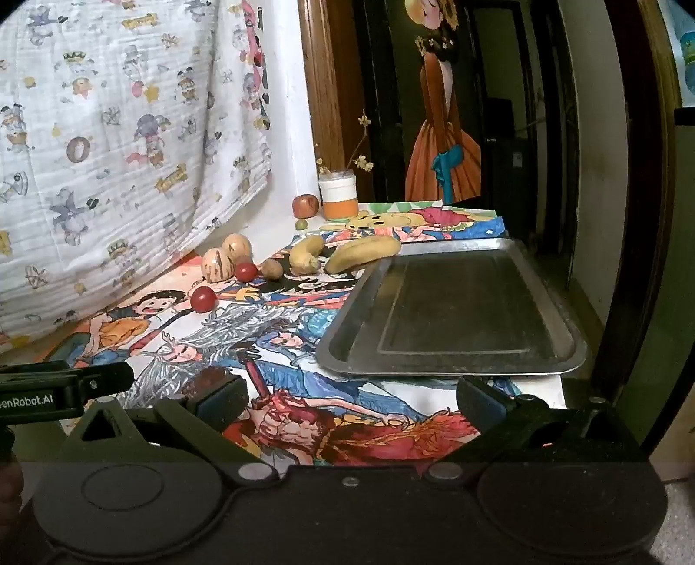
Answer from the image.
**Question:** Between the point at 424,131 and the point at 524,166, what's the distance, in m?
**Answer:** 1.165 meters

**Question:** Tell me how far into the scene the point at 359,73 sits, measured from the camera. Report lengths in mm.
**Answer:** 812 millimeters

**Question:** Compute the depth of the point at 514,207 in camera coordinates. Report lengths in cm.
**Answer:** 184.6 centimeters

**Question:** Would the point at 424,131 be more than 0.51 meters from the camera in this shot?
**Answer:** yes

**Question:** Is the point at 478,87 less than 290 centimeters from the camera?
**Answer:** yes

